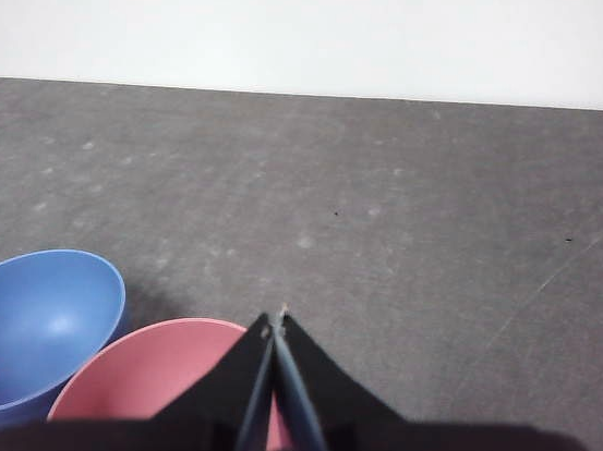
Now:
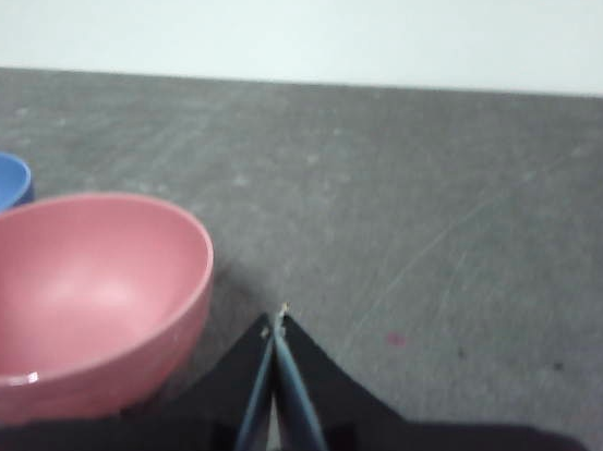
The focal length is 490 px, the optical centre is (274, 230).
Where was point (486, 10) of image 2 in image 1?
[559, 26]
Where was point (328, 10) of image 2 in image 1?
[387, 26]
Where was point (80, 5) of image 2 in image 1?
[133, 23]
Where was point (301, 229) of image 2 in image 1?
[368, 309]
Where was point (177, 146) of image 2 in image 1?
[240, 193]
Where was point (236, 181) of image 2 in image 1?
[300, 242]
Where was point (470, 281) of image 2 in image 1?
[536, 384]
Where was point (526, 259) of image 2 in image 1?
[592, 356]
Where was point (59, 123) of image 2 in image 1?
[125, 162]
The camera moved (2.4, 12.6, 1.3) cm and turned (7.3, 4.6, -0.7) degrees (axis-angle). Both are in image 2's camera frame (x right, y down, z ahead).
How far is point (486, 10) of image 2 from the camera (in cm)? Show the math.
In image 1: (559, 26)
Lens distortion: small
Corrected for the turn = (559, 26) rotated by (-7.3, -4.6, 0.7) degrees = (500, 105)
Disparity in y = 105 - 10 = 95 px
Pixels from centre = 105 - 230 = -125 px
Depth = (focal length * move down - pixels from centre * move ahead) / disparity = (490 * 12.6 - (-125) * 1.3) / 95 = (6174 - (-162.5)) / 95 = 6336.5 / 95 = 66.7 cm
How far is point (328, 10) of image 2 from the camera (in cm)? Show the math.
In image 1: (387, 26)
Lens distortion: small
Corrected for the turn = (387, 26) rotated by (-7.3, -4.6, 0.7) degrees = (344, 99)
Disparity in y = 99 - 10 = 89 px
Pixels from centre = 99 - 230 = -131 px
Depth = (focal length * move down - pixels from centre * move ahead) / disparity = (490 * 12.6 - (-131) * 1.3) / 89 = (6174 - (-170.3)) / 89 = 6344.3 / 89 = 71.3 cm
